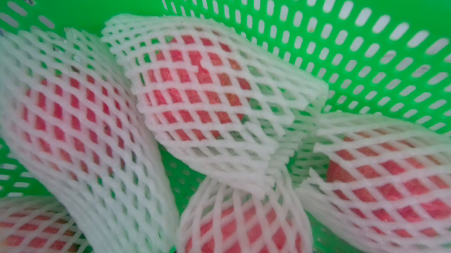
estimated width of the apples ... 6.4 cm.
